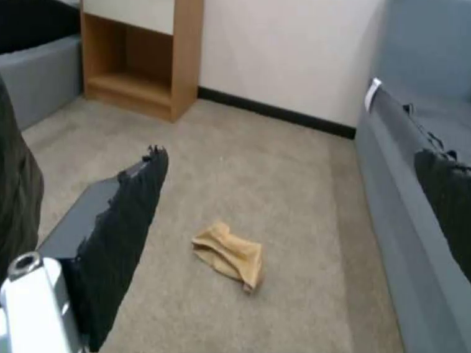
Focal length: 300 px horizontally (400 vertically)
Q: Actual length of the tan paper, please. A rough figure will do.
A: around 17 cm
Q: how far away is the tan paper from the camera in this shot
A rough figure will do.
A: around 70 cm
